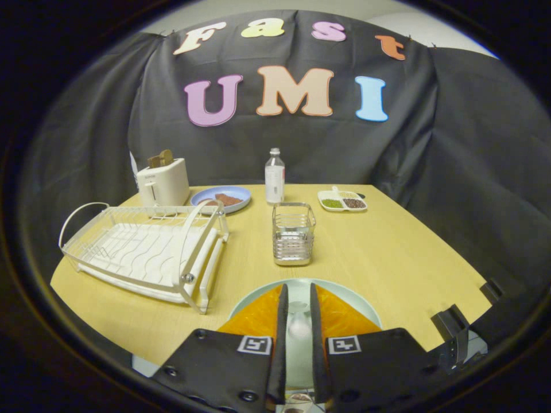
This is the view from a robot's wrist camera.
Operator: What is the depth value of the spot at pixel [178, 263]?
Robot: I'd estimate 20.6 cm.
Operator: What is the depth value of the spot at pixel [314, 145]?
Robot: I'd estimate 82.1 cm.
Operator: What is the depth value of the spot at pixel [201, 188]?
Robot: I'd estimate 78.5 cm.
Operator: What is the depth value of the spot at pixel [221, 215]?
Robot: I'd estimate 42.6 cm.
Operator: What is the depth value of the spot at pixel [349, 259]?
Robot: I'd estimate 36.6 cm.
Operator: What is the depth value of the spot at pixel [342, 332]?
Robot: I'd estimate 7.0 cm.
